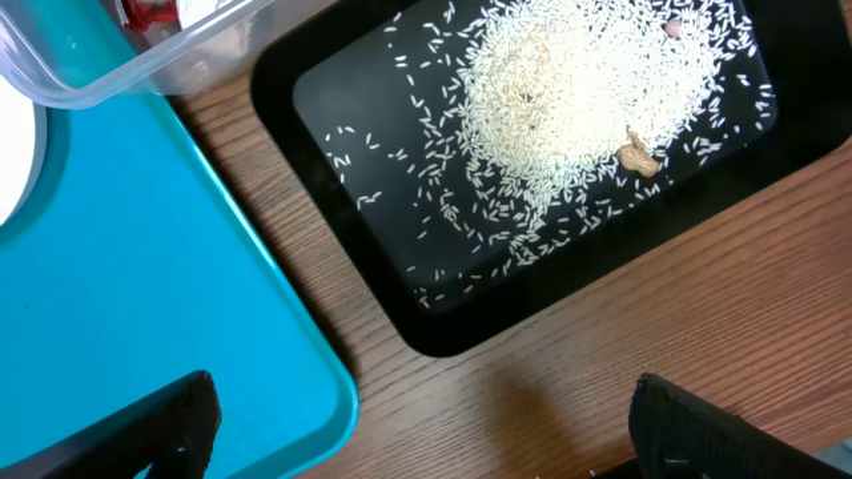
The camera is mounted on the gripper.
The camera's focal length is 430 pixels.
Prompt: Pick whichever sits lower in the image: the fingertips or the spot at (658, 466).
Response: The spot at (658, 466).

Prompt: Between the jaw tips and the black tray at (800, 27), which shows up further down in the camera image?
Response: The jaw tips.

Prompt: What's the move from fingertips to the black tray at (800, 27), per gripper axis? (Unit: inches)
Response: Right by 7.8 inches; up by 3.1 inches; forward by 7.2 inches.

